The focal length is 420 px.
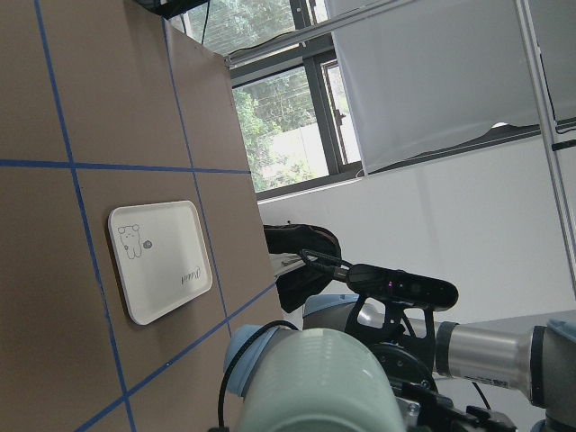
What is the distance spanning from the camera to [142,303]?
0.788m

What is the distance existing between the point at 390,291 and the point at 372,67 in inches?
92.30

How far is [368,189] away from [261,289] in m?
1.384

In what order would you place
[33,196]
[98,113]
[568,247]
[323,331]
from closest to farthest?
[323,331] → [33,196] → [98,113] → [568,247]

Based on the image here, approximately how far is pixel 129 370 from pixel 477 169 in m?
2.163

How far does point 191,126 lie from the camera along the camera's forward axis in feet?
3.642

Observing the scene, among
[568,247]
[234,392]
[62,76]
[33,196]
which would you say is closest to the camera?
[234,392]

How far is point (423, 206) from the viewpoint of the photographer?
2445 millimetres

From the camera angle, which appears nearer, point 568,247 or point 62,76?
point 62,76

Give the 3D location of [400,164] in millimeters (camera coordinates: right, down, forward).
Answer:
(673, -320, 2492)

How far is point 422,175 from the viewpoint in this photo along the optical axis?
2.429 m

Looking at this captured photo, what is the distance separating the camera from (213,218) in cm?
112.3

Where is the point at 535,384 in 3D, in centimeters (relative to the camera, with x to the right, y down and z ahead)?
(33.8, 22.8, 56.7)

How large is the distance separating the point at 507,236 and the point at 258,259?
5.389 feet

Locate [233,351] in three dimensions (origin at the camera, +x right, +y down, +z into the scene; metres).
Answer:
(-0.058, 0.143, 0.447)

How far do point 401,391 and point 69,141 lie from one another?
658 millimetres

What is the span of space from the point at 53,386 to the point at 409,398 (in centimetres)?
53.0

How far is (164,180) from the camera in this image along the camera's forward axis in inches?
36.95

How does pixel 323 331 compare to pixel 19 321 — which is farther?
pixel 19 321

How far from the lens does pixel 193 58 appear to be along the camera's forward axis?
47.12 inches

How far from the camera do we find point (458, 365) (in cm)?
62.5

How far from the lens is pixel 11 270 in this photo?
55.5 centimetres
